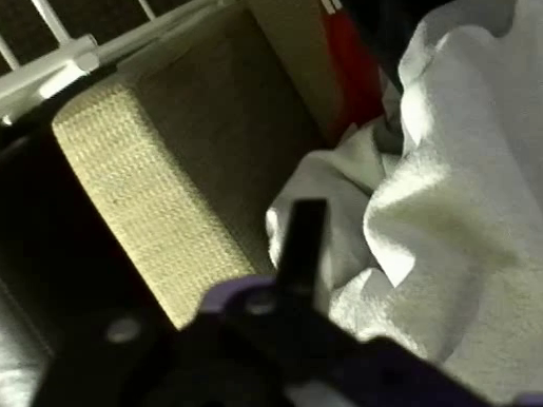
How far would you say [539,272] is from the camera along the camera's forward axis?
0.357 meters

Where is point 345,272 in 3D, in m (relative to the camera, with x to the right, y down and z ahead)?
(0.064, 0.059, 0.662)

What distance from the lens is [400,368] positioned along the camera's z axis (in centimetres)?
9.4

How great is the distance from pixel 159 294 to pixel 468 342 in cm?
41.7

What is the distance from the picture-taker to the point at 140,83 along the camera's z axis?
659mm

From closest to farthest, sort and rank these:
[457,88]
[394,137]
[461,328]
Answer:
[461,328] → [457,88] → [394,137]

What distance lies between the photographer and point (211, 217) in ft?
2.222

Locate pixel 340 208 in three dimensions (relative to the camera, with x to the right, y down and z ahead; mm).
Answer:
(61, 4, 683)

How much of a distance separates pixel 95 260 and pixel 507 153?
0.528 m

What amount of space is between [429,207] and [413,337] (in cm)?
8.6

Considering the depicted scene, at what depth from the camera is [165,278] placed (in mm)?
716

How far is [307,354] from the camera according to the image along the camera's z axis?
0.339ft

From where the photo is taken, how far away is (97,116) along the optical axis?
66.3cm

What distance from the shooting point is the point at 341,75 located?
80.0cm

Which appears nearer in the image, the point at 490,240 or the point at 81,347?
the point at 81,347

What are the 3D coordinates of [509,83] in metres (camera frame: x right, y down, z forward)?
(0.151, -0.076, 0.472)

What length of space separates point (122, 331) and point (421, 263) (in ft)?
0.918

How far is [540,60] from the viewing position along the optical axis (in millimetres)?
451

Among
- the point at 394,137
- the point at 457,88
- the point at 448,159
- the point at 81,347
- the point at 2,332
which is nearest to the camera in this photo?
the point at 81,347

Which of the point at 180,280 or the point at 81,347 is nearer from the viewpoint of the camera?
the point at 81,347

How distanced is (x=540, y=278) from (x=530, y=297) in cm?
1.0

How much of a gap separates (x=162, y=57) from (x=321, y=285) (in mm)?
593

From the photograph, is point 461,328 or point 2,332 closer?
point 461,328
